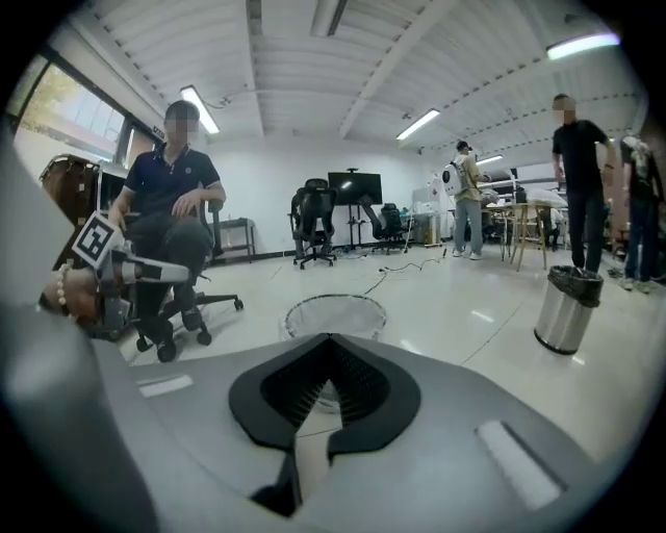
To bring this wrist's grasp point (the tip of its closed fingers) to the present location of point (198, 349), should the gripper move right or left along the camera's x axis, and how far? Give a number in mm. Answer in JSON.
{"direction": "left", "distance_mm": 633}

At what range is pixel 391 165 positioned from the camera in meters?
3.685

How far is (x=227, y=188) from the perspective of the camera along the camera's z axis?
9.497 feet

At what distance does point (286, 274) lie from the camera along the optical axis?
1.857 m

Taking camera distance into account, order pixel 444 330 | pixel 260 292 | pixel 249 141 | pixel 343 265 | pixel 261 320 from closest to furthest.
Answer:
pixel 444 330 → pixel 261 320 → pixel 260 292 → pixel 343 265 → pixel 249 141

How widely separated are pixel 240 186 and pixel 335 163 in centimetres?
222.3

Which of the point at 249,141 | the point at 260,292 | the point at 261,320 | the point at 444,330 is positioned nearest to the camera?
the point at 444,330

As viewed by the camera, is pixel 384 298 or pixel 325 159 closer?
pixel 384 298

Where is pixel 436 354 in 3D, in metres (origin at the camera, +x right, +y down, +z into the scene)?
(0.388, 0.350, 0.473)

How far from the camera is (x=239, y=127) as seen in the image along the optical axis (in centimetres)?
244.4

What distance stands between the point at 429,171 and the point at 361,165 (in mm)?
2242

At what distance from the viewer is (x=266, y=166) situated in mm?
3041

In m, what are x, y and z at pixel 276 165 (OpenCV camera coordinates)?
(-1.264, -2.151, 3.085)

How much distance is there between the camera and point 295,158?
10.364ft

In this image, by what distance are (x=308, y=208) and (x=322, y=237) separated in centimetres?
44.5

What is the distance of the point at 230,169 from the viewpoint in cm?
284.8

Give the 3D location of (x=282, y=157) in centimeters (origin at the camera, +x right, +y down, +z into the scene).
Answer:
(-113.7, -234.1, 309.2)

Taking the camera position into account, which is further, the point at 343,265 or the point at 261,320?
the point at 343,265

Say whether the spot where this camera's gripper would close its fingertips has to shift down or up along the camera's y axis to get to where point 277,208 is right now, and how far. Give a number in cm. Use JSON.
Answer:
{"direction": "up", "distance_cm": 119.4}

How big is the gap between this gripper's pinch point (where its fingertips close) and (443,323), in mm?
807

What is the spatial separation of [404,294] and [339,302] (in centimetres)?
76.7

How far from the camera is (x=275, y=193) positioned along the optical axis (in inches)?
124.69

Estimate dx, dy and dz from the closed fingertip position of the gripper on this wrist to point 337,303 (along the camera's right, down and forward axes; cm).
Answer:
(2.1, 7.3, 34.8)

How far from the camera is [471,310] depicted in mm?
684

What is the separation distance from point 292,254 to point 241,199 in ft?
5.479

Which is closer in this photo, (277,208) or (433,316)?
(433,316)

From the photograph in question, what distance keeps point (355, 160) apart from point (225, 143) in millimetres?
3164
